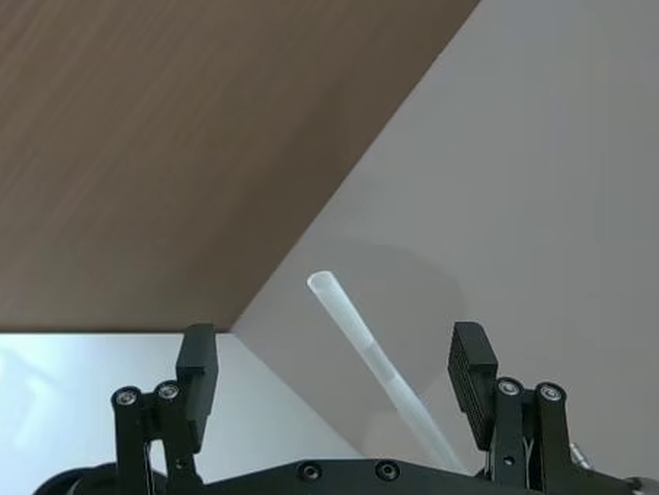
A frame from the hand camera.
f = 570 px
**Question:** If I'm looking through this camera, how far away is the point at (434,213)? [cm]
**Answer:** 74.5 centimeters.

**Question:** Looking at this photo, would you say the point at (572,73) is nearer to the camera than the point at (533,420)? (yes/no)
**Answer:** No.

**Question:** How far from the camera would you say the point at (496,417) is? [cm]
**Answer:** 15.6 centimeters.

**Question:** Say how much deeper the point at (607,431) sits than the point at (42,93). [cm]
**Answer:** 36.1 centimeters.

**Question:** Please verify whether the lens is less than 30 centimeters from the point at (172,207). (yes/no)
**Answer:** No.

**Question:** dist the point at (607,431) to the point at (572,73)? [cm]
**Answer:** 43.3 centimeters.

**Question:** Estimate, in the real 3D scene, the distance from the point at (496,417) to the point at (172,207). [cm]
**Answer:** 40.5 centimeters.

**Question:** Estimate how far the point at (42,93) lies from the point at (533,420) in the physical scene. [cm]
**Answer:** 31.5 centimeters.

